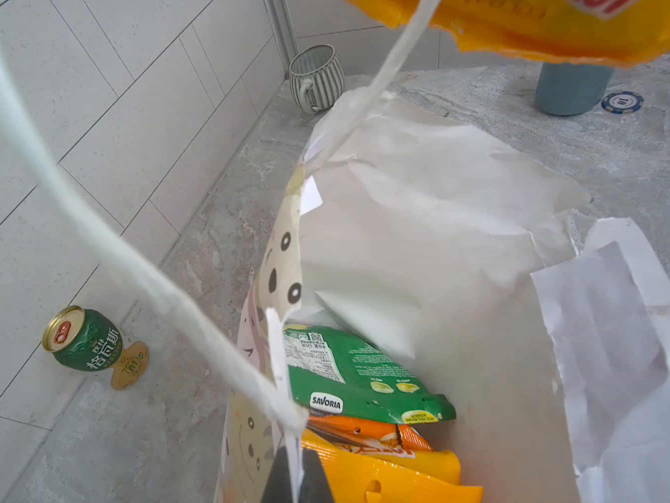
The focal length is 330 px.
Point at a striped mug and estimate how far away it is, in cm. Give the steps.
Pixel: (315, 80)
Endpoints: (290, 88), (342, 71)
Size in pixels = sqrt((342 - 290)**2 + (88 - 71)**2) = 55 px
Real size ~ 9.9 cm
Distance = focal length * real size / size in pixels = 330 * 9.9 / 55 = 59.4 cm
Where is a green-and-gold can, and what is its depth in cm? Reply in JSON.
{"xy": [84, 341], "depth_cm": 37.1}
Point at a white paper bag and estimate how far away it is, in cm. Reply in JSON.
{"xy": [425, 201], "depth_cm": 19.9}
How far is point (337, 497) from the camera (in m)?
0.186
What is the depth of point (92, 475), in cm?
39.9
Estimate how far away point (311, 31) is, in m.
0.718
